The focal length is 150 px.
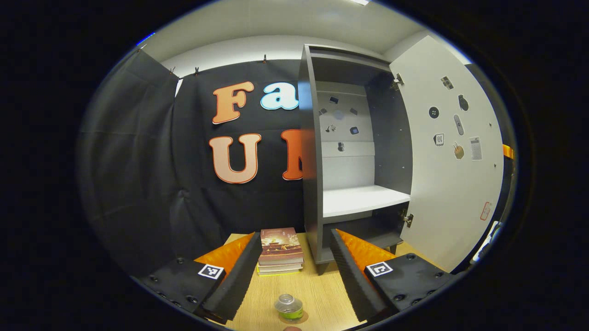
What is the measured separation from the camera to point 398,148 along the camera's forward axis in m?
0.474

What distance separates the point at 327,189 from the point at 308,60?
1.938 ft

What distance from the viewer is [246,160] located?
770mm

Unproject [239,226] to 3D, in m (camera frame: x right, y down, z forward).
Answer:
(-0.352, 0.447, 0.847)

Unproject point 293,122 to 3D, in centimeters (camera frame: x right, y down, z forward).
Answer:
(0.1, -28.5, 78.5)

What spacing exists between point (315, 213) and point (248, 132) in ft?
2.005

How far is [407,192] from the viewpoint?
424mm

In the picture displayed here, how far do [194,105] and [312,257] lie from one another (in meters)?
1.230

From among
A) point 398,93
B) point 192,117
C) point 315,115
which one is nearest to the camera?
point 315,115

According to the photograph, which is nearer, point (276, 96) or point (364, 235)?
point (364, 235)

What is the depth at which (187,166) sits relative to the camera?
2.383 ft

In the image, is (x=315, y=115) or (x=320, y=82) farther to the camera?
(x=320, y=82)

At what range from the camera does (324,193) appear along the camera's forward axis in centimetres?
58.4

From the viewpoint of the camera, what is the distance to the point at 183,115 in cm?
70.4

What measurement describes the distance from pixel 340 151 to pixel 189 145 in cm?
86.9

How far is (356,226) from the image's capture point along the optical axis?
1.927ft

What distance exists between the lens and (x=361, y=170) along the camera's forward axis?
2.135 ft

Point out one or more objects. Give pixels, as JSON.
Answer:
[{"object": "coaster", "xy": [303, 317]}]
